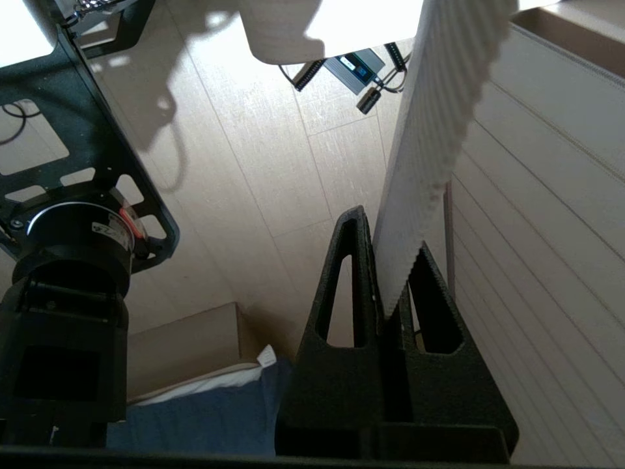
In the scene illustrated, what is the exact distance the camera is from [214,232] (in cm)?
123.3

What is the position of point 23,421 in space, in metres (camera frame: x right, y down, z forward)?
(-0.171, 0.111, 0.258)

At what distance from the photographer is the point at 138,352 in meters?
1.354

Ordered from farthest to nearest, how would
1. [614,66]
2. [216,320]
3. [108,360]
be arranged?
[216,320]
[108,360]
[614,66]

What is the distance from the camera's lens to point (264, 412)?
1.092 m

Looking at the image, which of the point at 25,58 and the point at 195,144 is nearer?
the point at 25,58

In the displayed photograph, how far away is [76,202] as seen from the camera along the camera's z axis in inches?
14.73

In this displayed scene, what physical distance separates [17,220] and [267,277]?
1.020m

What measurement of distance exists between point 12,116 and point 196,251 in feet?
3.099

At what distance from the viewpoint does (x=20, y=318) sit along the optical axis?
296 millimetres

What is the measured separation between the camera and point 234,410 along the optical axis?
109.8 centimetres

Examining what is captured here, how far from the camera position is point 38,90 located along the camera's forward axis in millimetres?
331

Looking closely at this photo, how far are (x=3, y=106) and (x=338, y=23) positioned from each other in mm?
264

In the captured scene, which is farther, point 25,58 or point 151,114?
point 151,114

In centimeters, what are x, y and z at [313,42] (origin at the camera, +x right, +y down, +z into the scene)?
(0.1, -12.1, 26.5)

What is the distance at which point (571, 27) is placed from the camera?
24.7cm

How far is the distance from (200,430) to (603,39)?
3.808ft
